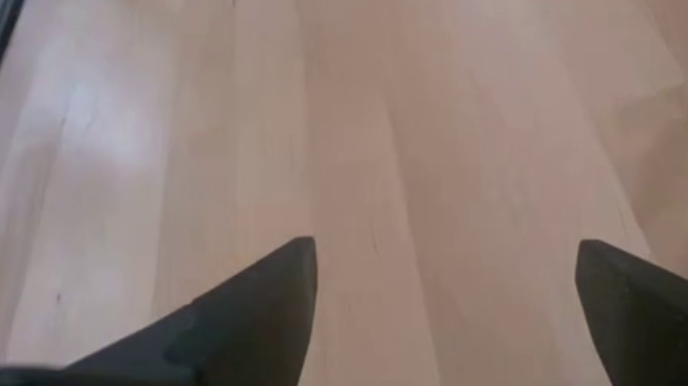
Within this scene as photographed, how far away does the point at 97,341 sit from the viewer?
0.281 metres

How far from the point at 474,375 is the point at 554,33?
0.182 metres

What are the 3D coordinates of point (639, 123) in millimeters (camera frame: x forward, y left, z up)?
(215, -133, 31)

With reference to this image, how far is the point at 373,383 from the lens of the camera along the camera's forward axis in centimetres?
20.7

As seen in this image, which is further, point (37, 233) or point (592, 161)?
point (37, 233)

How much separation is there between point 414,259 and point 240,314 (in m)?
0.164

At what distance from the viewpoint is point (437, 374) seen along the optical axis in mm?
198

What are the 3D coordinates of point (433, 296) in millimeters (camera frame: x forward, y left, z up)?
(215, -38, -44)

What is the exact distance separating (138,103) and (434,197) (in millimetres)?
245

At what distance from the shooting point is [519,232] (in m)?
0.213

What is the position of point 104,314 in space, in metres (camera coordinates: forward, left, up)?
(0.289, 0.125, -0.064)

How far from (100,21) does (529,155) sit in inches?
15.16

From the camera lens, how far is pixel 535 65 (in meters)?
0.256

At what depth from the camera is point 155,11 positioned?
42.8 cm

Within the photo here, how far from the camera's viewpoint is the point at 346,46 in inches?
12.75

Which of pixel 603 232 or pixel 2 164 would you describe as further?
pixel 2 164

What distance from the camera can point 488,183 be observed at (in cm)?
23.2

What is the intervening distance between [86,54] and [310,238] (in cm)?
40.1

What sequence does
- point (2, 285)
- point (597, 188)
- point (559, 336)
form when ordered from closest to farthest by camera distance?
point (559, 336) < point (597, 188) < point (2, 285)

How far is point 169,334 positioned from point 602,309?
0.245ft

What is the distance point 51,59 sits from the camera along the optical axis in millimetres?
453

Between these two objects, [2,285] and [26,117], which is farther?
[26,117]

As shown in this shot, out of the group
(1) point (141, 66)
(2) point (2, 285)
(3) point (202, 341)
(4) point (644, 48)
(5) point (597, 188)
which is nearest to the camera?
(3) point (202, 341)
